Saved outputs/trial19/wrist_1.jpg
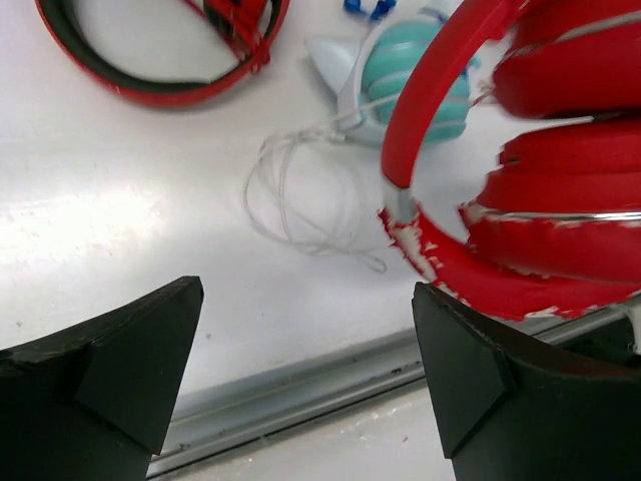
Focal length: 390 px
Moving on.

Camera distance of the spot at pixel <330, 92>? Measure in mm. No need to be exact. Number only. 377
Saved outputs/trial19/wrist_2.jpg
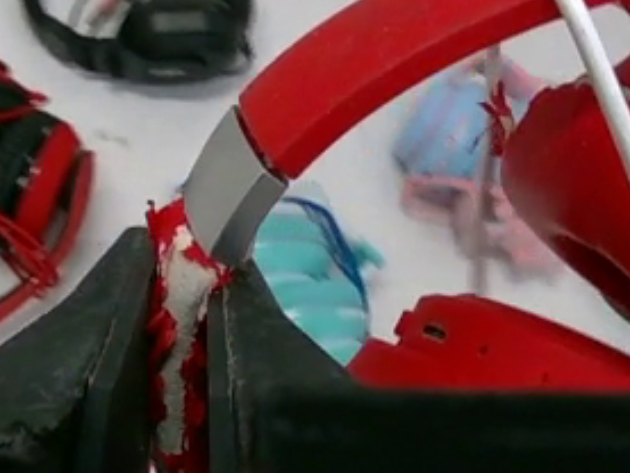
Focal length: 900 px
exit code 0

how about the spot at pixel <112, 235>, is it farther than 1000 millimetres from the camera No.
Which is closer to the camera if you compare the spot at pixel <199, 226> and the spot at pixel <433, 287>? spot at pixel <199, 226>
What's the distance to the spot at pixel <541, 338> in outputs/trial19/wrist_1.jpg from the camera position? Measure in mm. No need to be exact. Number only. 471
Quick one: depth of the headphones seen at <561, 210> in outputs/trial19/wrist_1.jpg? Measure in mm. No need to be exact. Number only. 127
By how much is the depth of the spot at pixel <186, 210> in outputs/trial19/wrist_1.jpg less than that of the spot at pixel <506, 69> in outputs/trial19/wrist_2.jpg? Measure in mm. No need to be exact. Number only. 384
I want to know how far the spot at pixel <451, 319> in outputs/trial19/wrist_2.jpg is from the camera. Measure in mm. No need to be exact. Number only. 150
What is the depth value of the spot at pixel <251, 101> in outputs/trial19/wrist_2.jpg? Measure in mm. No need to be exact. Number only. 114
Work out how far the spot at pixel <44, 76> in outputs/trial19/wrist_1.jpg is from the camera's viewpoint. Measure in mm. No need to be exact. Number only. 292
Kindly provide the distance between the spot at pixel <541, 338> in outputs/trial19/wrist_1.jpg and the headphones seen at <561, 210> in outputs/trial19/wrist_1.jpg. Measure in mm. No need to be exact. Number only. 412
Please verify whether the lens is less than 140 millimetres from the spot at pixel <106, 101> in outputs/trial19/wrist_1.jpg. No.
